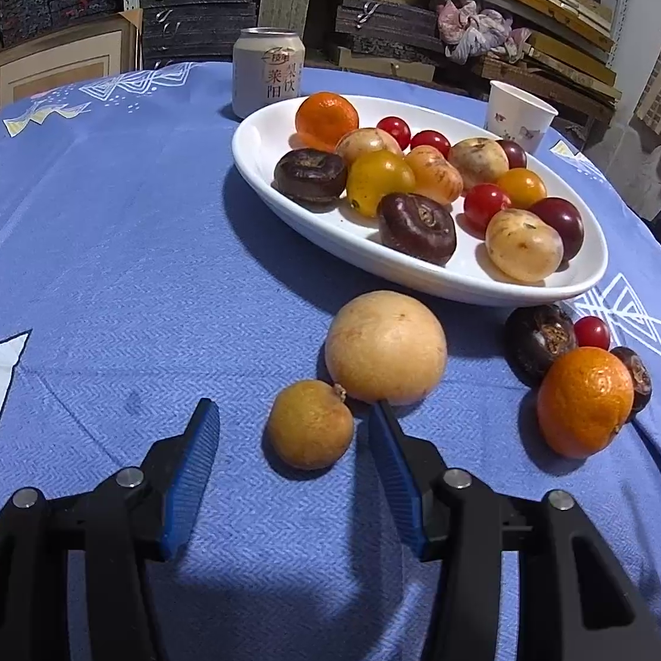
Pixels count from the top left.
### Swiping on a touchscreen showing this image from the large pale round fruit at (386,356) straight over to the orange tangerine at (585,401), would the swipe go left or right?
right

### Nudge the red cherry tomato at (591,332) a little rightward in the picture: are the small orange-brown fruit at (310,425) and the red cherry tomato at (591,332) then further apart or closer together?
further apart

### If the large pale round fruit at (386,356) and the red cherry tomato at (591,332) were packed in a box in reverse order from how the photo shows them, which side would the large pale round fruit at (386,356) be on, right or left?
right

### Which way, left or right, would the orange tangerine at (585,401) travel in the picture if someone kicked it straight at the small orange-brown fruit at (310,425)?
left

